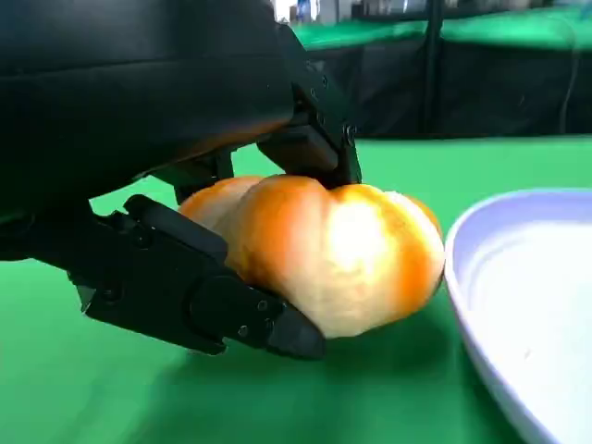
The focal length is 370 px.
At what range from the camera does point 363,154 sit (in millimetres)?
418

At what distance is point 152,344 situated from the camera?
0.605ft

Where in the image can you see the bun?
[332,254]

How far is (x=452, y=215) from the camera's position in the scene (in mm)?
268

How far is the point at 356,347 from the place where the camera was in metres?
0.169
